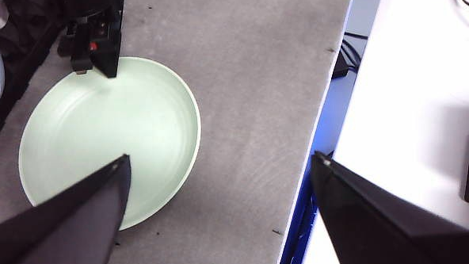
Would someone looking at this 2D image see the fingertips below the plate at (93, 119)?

Yes.

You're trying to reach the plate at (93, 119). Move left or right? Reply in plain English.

Compared with the jaws, the plate at (93, 119) is off to the left.

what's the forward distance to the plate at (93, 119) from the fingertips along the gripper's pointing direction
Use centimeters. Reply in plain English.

Measured along the approach axis, the fingertips are short of the plate at (93, 119) by 27 centimeters.

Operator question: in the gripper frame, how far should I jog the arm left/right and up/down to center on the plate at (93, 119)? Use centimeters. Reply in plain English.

In the gripper's frame, pointing the fingers straight at the plate at (93, 119) calls for a shift of 15 centimeters left and 11 centimeters down.

